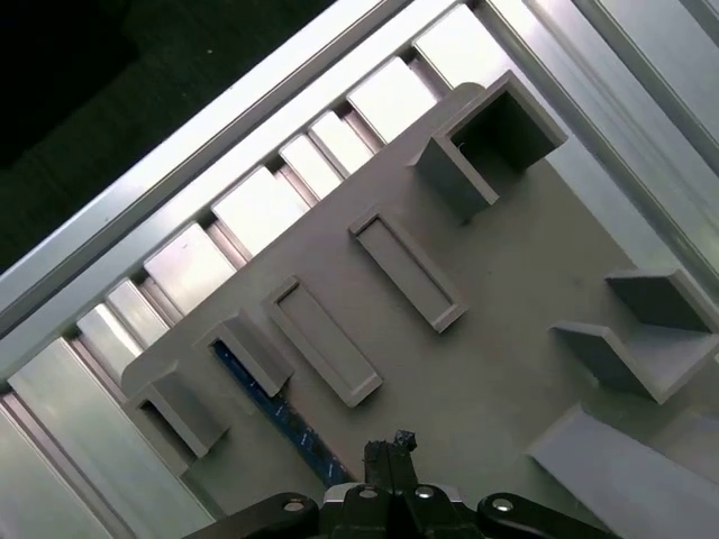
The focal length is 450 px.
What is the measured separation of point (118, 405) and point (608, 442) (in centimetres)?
20.3

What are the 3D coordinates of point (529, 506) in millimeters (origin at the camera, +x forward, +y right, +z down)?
(106, 41, 55)

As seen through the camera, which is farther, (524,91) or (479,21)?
(479,21)

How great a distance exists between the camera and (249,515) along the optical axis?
0.100 meters

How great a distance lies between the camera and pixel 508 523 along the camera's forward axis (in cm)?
10.0

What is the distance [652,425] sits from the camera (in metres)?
0.196

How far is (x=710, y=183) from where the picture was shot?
0.204m

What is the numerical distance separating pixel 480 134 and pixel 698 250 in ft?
0.378

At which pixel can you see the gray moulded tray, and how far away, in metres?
[507,293], 0.195 metres

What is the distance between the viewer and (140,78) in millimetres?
1011

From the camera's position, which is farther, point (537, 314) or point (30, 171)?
point (30, 171)

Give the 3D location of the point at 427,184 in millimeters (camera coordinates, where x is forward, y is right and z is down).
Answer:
(194, 30, -40)

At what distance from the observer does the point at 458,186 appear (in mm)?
169

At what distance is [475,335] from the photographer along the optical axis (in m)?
0.194

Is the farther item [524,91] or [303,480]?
[303,480]

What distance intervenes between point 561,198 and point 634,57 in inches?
3.06

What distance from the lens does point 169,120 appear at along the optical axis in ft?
3.306

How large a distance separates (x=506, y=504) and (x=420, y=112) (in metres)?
0.161
